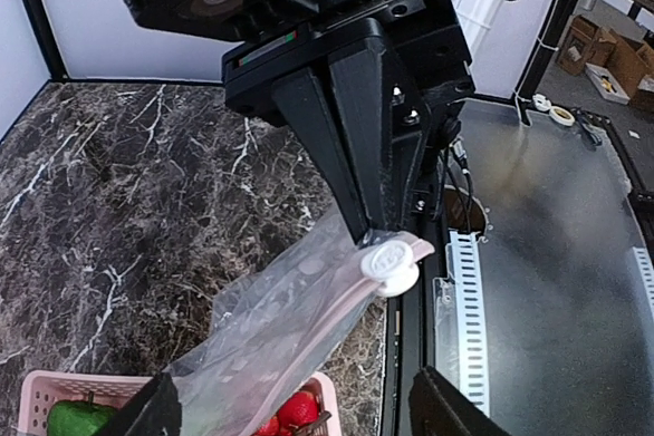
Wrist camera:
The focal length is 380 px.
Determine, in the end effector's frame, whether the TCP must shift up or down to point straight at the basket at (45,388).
down
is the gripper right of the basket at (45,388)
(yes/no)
yes
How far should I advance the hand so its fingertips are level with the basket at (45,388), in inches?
4.8 inches
